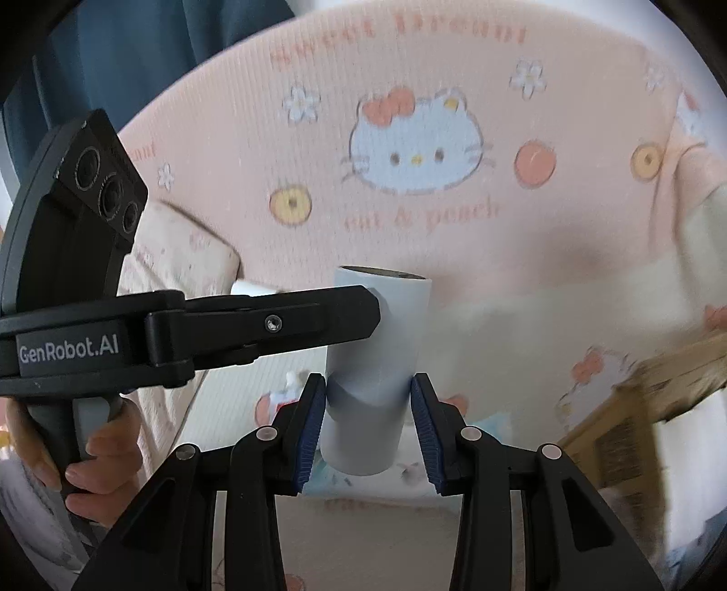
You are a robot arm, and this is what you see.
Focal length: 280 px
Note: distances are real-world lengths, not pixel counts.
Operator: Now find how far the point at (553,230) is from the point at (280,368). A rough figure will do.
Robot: 48 centimetres
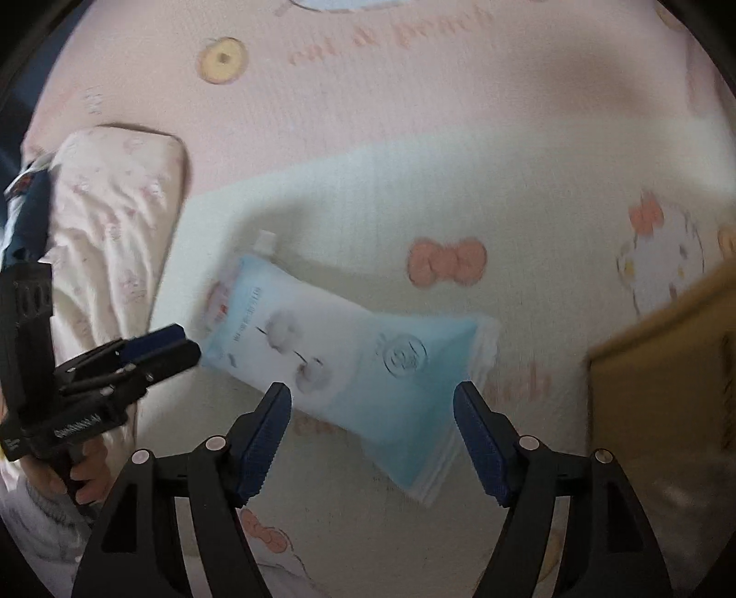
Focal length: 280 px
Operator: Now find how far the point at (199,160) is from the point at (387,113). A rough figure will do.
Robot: 22 centimetres
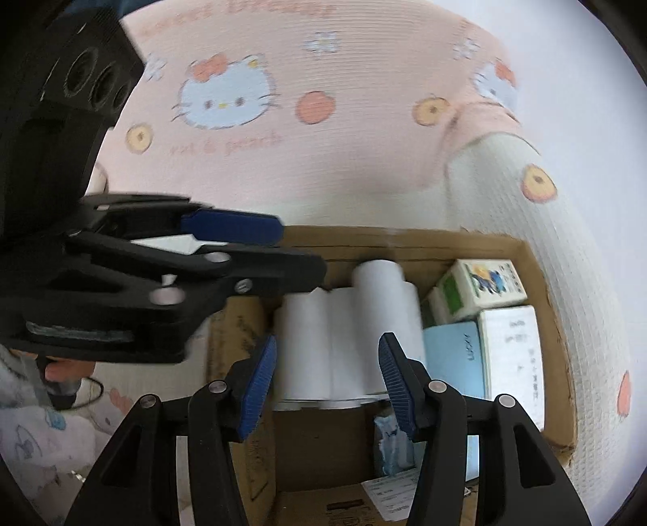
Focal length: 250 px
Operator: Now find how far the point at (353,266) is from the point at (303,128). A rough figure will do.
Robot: 32 centimetres
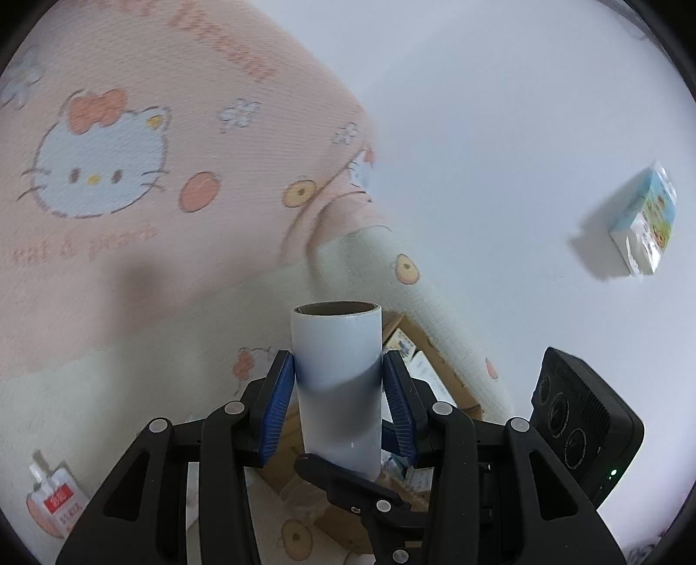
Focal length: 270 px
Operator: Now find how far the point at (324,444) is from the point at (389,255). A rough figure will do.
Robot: 41 centimetres
